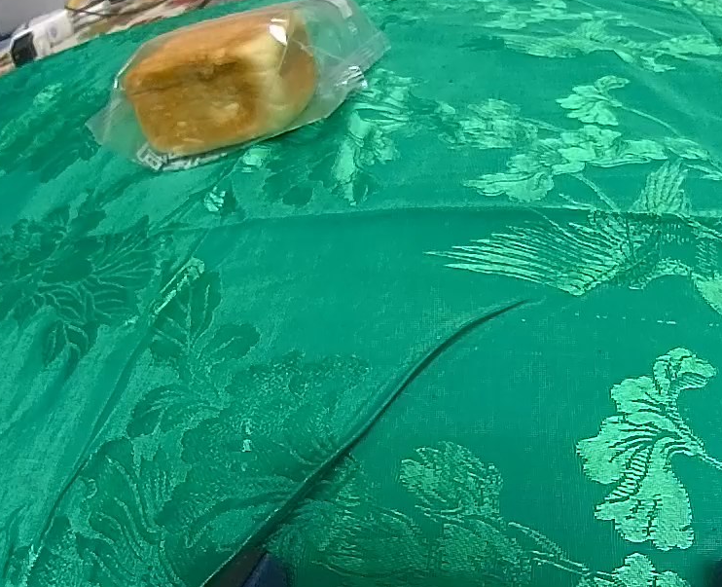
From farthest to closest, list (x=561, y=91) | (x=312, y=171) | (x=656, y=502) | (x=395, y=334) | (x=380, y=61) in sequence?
(x=380, y=61) > (x=561, y=91) > (x=312, y=171) > (x=395, y=334) > (x=656, y=502)

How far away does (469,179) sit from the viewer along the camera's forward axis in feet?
0.691

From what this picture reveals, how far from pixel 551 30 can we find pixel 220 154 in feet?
0.682

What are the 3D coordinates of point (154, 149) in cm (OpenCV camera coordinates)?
(-9.5, -6.7, 25.8)

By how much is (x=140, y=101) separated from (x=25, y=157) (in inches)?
5.63

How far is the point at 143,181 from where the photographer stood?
0.259m

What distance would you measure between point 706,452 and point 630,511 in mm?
25

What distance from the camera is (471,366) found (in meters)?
0.148

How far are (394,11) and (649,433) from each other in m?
0.353

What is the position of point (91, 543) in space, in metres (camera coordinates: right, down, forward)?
(-0.070, 0.057, 0.130)

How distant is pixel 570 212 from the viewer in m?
0.188

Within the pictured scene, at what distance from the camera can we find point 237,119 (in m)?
0.248

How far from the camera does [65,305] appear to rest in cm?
20.3

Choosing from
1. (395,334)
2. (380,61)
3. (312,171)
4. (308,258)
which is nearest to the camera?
(395,334)

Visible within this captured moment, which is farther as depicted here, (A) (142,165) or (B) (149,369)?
(A) (142,165)

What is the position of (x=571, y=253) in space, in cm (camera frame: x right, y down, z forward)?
(6.2, -1.3, 17.3)

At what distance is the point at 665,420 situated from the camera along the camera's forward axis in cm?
12.6

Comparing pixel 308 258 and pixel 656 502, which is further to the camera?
pixel 308 258

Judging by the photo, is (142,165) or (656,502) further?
(142,165)

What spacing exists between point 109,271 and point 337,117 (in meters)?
0.118

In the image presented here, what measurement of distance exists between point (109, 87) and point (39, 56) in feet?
2.348

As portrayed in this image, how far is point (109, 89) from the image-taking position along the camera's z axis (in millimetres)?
383

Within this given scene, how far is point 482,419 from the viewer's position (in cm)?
13.6
